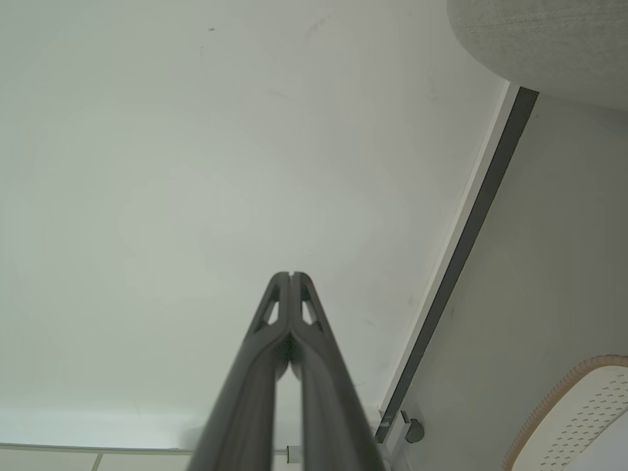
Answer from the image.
How do the surface at 511,386 and the surface at 111,79 compare, which is closer to the camera? surface at 111,79
how far between the surface at 511,386 and the surface at 577,40
(Unit: millimetres) 626
Which is the far one, the surface at 601,454 or the surface at 209,339? surface at 209,339
What's the range from the camera to the surface at 577,40? (Unit: millimetres) 211
How far off is the surface at 66,253 from whoever took this picture? (Unit: millimetres) 671
Say how far the surface at 209,339 is from the surface at 66,253. (Unit: millimetres) 392
Work out how far the surface at 601,454 is from the surface at 111,79. (Unit: millimetres) 912
